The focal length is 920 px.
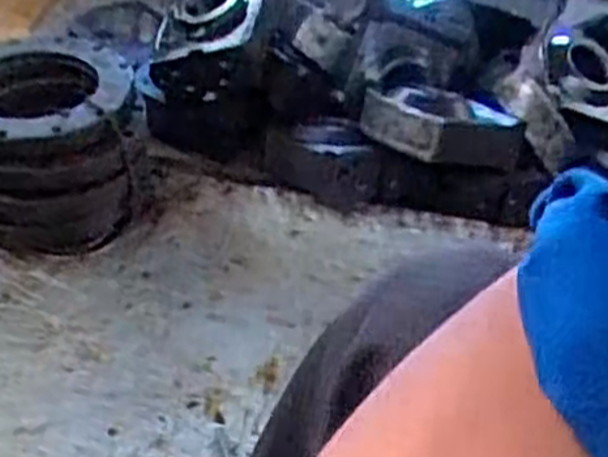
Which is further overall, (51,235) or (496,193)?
(496,193)

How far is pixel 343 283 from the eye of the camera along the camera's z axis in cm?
123.7

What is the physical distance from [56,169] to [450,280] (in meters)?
0.558

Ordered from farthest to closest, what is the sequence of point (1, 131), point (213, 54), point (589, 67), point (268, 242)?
point (589, 67) > point (213, 54) > point (268, 242) > point (1, 131)

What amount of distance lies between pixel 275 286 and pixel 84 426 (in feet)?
1.075

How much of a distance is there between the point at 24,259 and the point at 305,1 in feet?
2.162

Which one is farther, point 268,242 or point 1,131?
point 268,242

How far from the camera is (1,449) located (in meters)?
0.940

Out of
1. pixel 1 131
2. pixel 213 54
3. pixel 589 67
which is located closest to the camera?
pixel 1 131

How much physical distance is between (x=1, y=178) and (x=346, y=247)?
0.474 metres

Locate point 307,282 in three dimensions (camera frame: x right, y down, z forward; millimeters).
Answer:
(4, 72, 1216)

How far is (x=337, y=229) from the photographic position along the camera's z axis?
1.303 metres

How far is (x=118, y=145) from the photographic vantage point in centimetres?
117.6

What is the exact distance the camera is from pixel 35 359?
1041 millimetres

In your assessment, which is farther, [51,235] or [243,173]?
[243,173]

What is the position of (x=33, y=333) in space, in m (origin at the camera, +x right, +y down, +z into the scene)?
(-0.319, 0.124, 1.070)

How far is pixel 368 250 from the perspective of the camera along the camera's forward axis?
1.301 m

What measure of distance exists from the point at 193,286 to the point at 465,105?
50.9cm

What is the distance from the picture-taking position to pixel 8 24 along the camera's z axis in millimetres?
1564

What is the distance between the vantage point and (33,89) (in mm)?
1259

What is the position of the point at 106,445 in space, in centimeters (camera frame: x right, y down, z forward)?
(-21.2, 23.3, 97.8)

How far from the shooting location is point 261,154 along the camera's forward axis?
140.9 cm

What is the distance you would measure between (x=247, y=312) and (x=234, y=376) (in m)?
0.092
